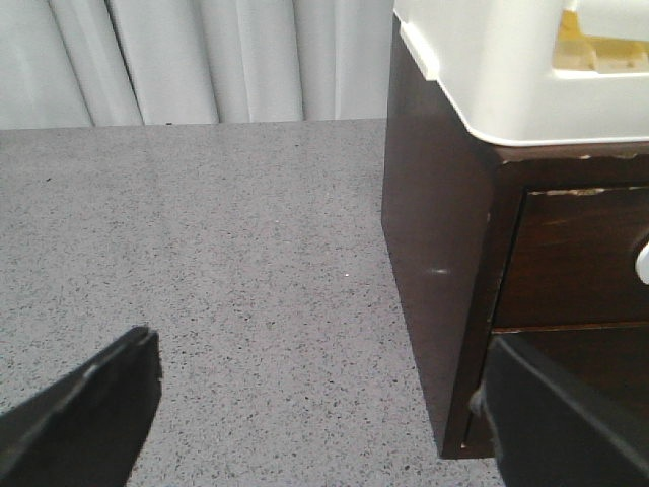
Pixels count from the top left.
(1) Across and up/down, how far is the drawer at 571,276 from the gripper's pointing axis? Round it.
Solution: Right by 11 cm and down by 3 cm.
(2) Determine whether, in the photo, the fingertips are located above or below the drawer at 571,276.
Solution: Below.
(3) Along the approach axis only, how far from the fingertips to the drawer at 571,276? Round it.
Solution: 10 cm.
